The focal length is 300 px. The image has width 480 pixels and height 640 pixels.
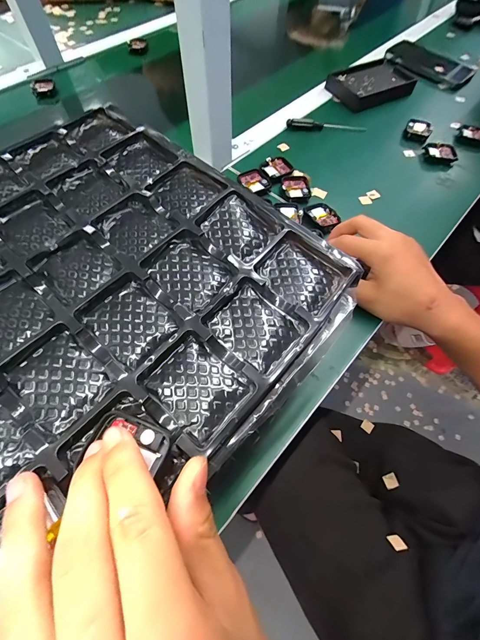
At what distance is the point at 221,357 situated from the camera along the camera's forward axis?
0.591ft

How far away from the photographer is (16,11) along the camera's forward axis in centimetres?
50.4

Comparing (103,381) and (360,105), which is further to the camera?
(360,105)

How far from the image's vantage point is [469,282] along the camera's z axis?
0.728 metres

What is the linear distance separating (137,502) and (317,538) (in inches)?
11.72

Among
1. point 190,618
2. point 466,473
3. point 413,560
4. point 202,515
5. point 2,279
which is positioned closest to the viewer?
point 190,618

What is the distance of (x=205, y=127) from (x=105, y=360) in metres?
0.336

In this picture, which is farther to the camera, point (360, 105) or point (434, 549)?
point (360, 105)

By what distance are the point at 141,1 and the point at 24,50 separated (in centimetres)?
33.4

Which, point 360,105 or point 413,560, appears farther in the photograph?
point 360,105

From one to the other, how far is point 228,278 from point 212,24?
0.916ft

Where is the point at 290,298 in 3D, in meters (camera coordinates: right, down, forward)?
(0.033, -0.014, 0.195)

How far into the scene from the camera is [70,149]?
0.863 ft

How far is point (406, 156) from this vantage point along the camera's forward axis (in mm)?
464

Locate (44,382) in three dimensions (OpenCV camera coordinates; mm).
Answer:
(-109, 35, 168)

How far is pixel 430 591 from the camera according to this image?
29.1 centimetres

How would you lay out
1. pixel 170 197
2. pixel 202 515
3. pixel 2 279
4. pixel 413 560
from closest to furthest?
pixel 202 515 → pixel 2 279 → pixel 170 197 → pixel 413 560

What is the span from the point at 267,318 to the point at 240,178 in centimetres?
29.8

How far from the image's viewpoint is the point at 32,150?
0.847 feet

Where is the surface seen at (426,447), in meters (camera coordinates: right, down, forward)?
(0.259, 0.177, 0.415)

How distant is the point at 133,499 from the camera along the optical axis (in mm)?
113

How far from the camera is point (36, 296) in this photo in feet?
0.630

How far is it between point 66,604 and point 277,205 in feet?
1.294
